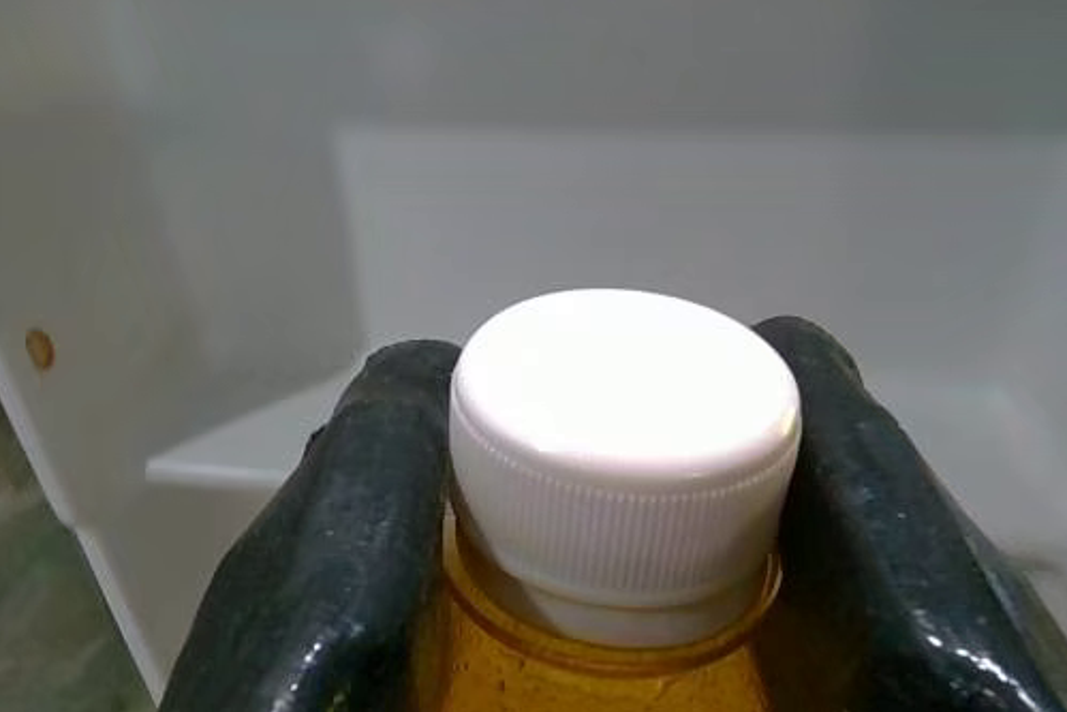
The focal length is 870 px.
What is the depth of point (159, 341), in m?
0.300
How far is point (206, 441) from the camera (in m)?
0.298
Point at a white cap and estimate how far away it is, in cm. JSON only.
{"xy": [627, 441], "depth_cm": 6.3}
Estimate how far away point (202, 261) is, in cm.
30.1
